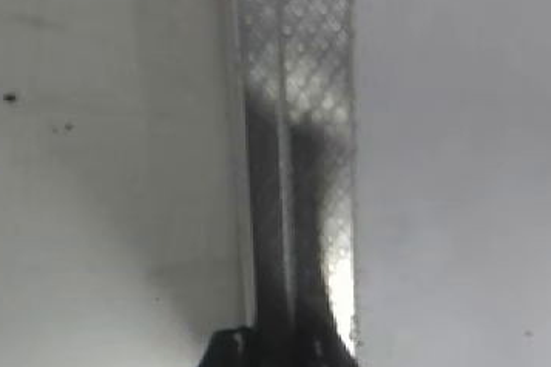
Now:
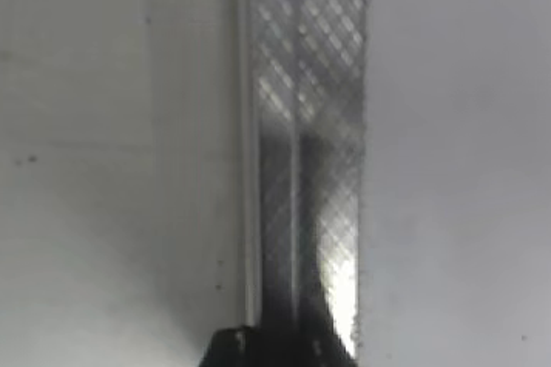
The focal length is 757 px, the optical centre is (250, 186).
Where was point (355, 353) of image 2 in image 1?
moved
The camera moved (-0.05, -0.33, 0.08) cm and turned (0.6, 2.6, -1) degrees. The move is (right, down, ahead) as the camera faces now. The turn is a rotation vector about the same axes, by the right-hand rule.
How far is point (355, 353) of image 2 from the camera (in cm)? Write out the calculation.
Match in image 1: it moved, so can't triangulate
Estimated depth ≈ 12.0 cm
